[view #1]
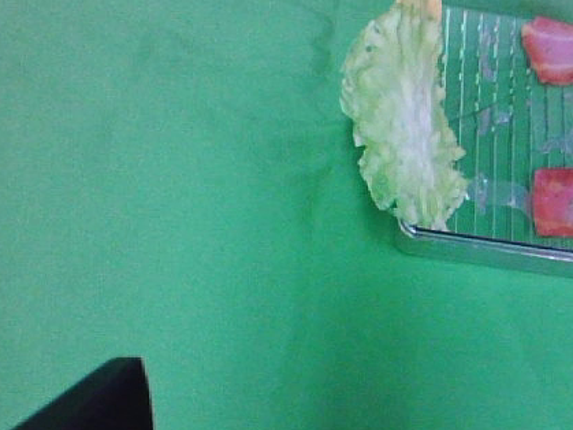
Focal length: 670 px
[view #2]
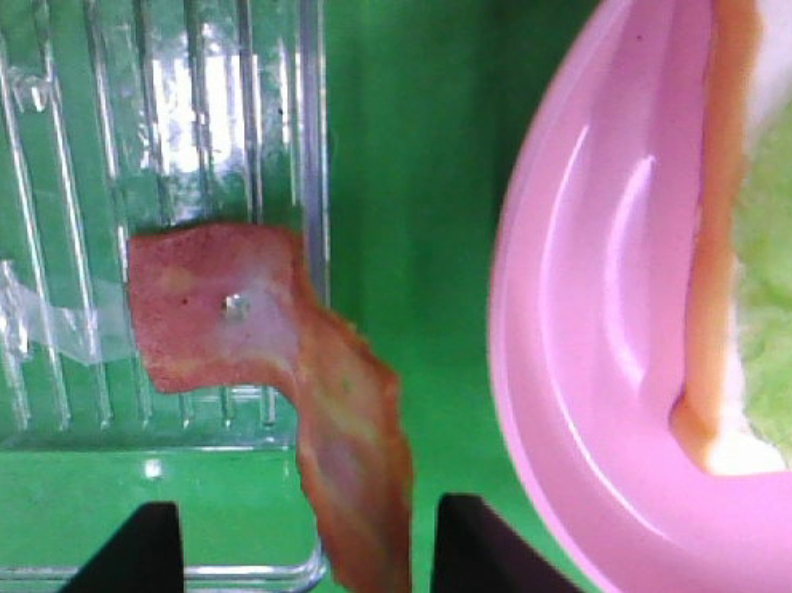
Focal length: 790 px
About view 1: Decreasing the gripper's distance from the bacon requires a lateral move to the right.
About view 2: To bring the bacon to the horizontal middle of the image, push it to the right.
